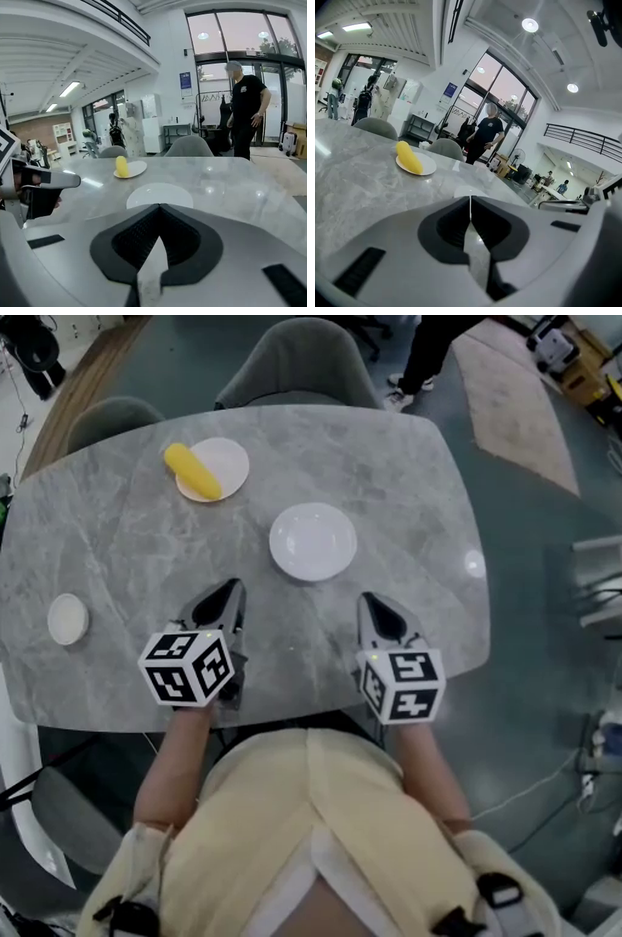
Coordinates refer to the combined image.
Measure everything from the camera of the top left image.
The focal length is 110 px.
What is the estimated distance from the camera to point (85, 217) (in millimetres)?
250

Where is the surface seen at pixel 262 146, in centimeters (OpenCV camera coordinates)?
(313.4, -18.8, 229.2)

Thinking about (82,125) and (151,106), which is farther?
(82,125)

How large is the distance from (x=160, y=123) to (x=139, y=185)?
2.715 meters

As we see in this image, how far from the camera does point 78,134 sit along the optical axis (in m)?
5.164

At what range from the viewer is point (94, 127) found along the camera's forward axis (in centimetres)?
499.6

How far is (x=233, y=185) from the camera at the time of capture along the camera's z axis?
0.939ft

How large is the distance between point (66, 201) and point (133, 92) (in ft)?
12.358

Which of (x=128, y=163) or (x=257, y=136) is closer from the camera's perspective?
(x=128, y=163)

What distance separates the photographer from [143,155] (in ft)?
11.396

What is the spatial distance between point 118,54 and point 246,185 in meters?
2.662

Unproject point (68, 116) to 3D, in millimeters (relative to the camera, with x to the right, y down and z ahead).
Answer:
(-4508, -1911, 4860)

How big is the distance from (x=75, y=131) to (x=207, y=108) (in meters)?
6.256

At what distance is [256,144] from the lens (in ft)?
7.836

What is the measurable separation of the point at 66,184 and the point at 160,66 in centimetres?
365.3

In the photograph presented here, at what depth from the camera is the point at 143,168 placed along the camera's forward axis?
1.567 ft

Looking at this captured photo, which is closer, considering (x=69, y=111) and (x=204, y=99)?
(x=204, y=99)

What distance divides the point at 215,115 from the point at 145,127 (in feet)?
6.492

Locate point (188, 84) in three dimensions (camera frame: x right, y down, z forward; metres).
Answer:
(0.920, -1.863, 2.556)

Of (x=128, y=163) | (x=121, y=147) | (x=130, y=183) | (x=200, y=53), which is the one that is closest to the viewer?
(x=130, y=183)

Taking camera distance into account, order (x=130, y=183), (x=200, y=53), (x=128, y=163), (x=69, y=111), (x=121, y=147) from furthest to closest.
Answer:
1. (x=69, y=111)
2. (x=200, y=53)
3. (x=121, y=147)
4. (x=128, y=163)
5. (x=130, y=183)

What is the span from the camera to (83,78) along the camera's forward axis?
268.6 cm

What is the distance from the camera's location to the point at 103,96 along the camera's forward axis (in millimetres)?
4061
